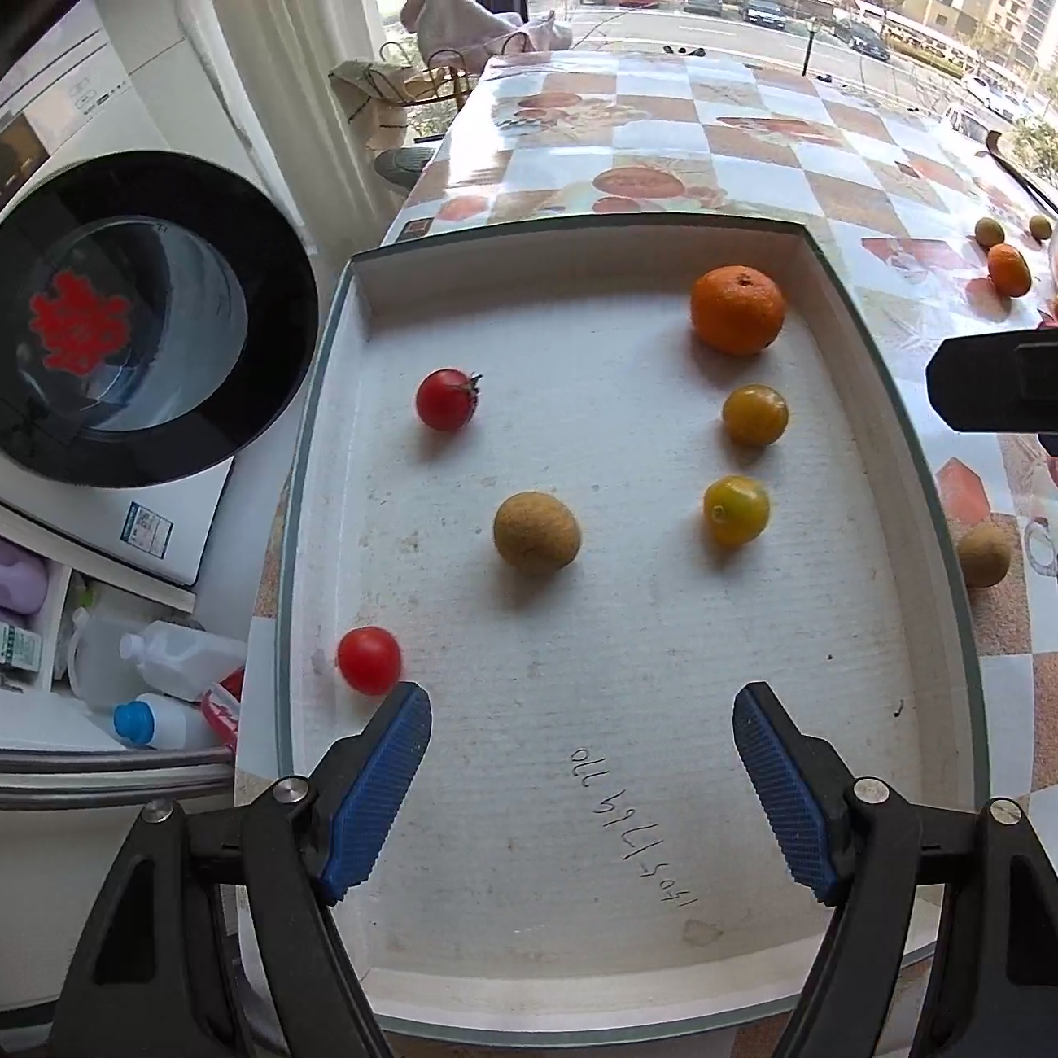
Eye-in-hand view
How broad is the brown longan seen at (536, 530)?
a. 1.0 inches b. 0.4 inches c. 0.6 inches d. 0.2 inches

a

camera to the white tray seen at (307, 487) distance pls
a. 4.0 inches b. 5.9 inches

b

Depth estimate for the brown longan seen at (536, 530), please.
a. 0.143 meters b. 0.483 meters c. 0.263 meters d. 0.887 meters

a

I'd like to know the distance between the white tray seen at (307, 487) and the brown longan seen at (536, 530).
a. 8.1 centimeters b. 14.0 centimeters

a

